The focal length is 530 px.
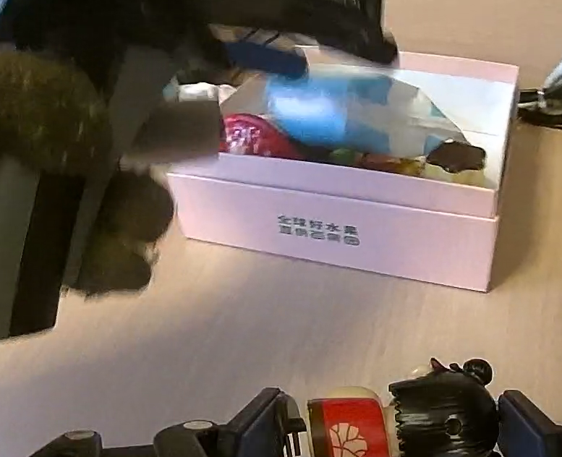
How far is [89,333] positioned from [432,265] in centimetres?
20.9

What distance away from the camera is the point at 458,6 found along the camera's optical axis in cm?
44.5

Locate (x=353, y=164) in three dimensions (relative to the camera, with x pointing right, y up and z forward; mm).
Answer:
(42, 38, 323)

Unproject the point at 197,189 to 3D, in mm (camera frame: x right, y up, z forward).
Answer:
(-53, 25, 342)

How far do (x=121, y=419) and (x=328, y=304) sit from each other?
0.13 meters

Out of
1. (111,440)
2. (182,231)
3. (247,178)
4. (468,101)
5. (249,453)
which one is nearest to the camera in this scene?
(249,453)

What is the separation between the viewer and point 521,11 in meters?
0.42

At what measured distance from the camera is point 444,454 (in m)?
0.12

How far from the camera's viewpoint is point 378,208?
0.970 ft

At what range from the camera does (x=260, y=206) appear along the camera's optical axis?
32.9 cm

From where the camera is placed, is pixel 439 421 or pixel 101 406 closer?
pixel 439 421

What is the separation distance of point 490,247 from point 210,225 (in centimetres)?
17.7

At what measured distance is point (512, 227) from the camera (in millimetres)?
345

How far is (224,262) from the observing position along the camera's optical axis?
13.81 inches

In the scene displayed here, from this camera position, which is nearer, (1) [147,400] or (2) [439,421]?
(2) [439,421]

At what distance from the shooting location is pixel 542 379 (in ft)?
0.80

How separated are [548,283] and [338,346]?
5.28 inches

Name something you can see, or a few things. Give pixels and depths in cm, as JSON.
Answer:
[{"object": "blue packet", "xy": [310, 110], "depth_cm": 31.7}, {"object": "pink open box", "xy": [354, 211], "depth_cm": 30.4}, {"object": "small doll", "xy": [404, 439], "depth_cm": 12.2}]
